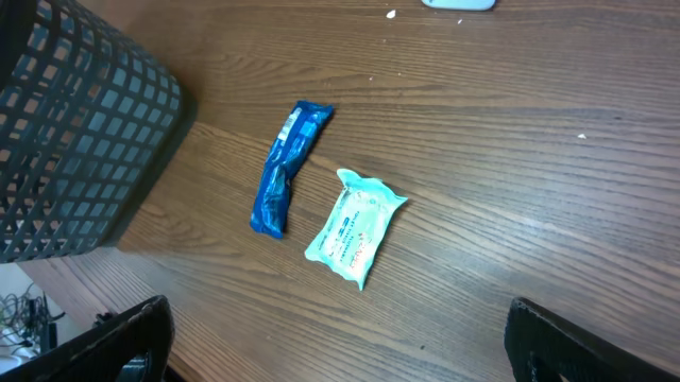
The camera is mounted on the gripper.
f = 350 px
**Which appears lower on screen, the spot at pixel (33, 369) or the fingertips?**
the spot at pixel (33, 369)

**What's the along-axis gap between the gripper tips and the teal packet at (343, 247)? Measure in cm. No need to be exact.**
26

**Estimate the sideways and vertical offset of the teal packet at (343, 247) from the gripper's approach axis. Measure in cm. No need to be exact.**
1 to the right, then 15 down

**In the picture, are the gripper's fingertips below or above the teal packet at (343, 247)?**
below

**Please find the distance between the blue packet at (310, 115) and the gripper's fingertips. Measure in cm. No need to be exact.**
38

